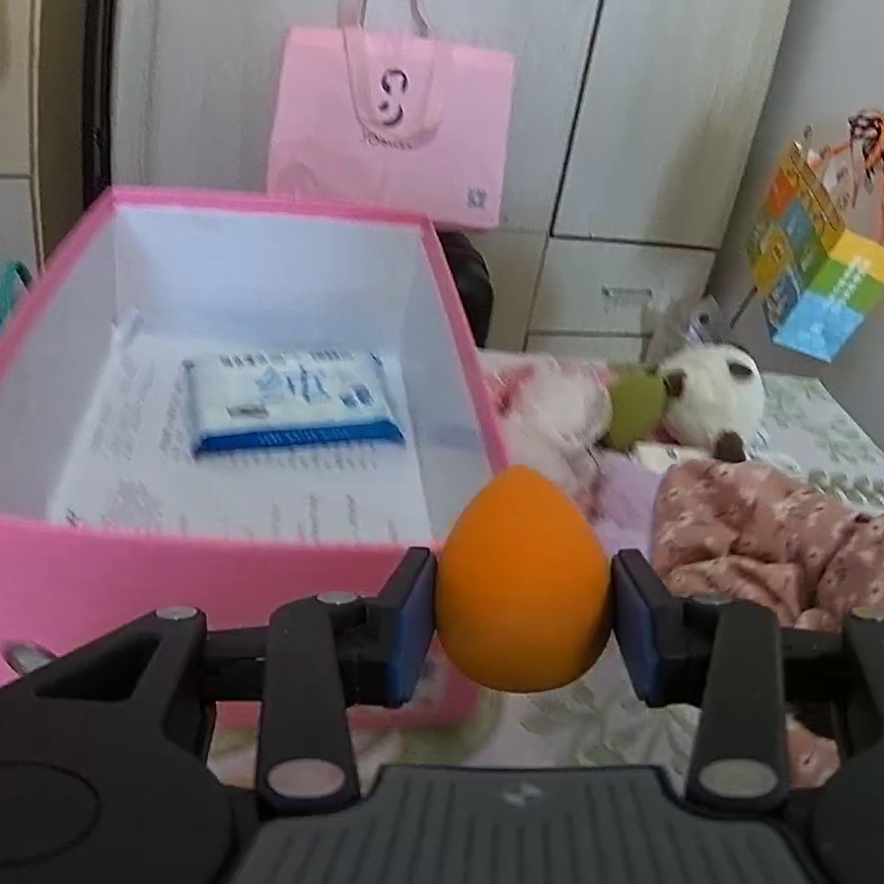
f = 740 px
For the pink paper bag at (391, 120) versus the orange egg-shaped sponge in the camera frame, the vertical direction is up.
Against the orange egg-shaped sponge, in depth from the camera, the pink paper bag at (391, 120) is farther.
